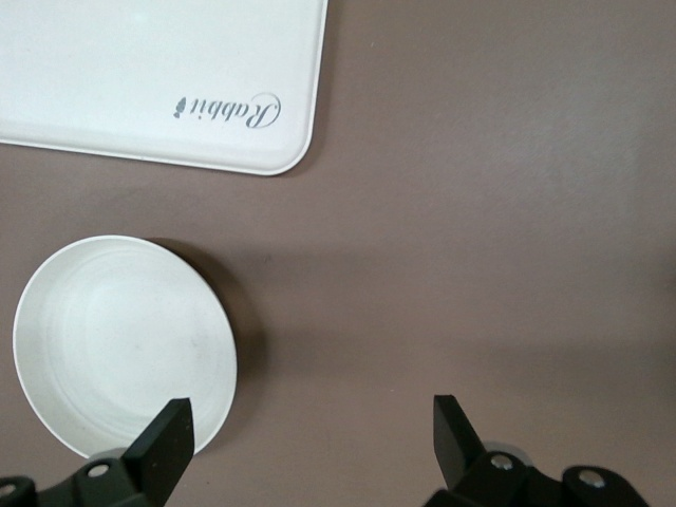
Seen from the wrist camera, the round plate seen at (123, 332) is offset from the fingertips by 17.2 centimeters left.
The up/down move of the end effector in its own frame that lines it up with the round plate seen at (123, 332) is 2.6 centimeters down.
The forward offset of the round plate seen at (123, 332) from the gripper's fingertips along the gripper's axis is 18.0 centimeters.
